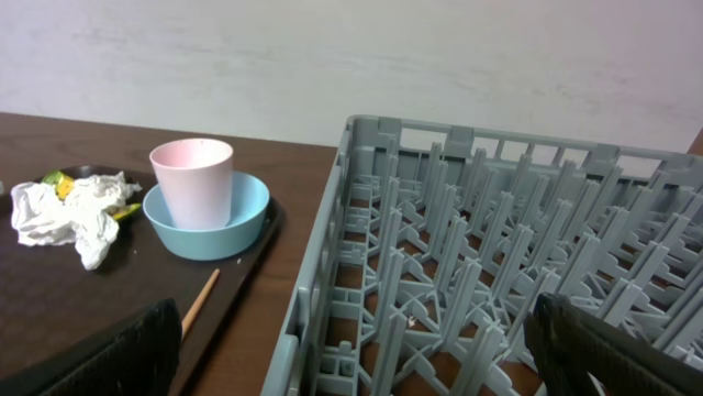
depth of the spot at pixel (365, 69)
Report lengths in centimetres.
55.2 centimetres.
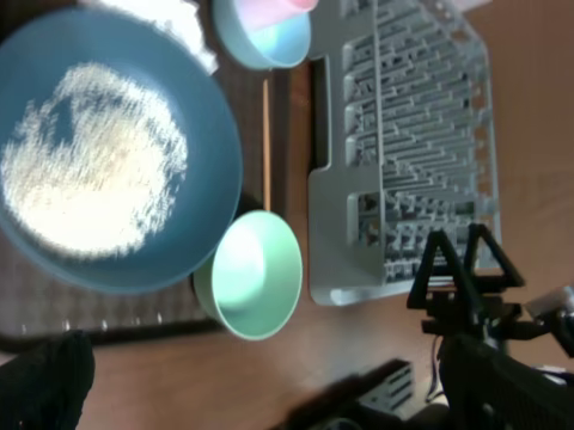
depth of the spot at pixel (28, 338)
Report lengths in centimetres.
25.2 centimetres.
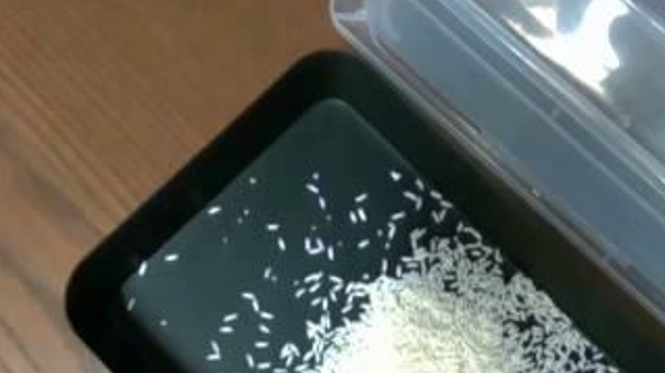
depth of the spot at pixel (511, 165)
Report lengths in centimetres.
35.1 centimetres.
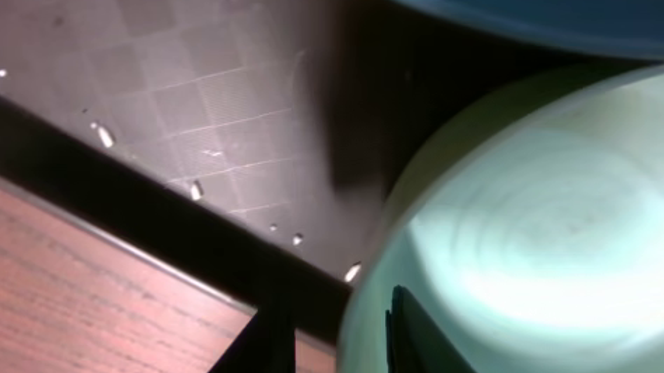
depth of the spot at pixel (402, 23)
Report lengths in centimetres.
10.3 centimetres.
